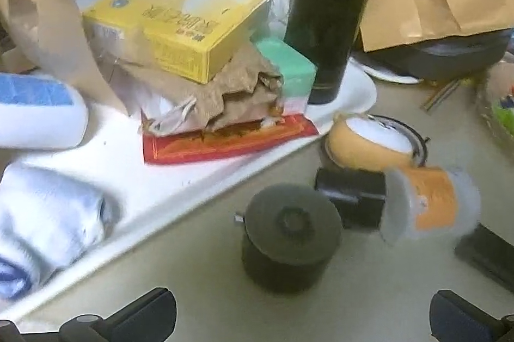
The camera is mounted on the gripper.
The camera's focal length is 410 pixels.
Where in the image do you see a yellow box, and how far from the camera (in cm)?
(x=176, y=20), 24.1 cm

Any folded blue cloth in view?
yes

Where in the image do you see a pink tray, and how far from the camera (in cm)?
I don't see a pink tray.

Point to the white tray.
(x=176, y=186)

